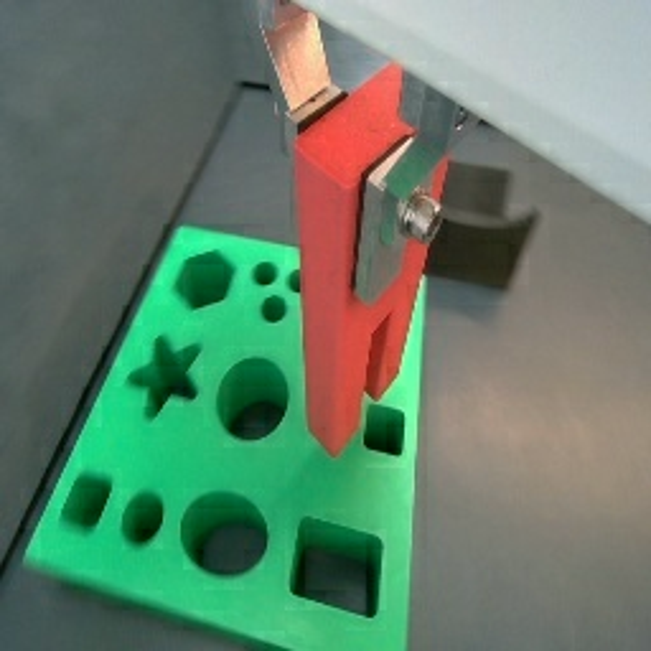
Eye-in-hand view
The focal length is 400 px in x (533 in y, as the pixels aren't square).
1. Where in the image do you see a green board, and how far from the camera (in mm)? Format: JSON
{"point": [153, 471], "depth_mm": 266}
2. farther from camera: the spot at pixel <548, 47> or the spot at pixel <583, 242>? Format: JSON
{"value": "spot at pixel <583, 242>"}
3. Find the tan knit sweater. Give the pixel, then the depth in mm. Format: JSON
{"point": null, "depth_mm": null}
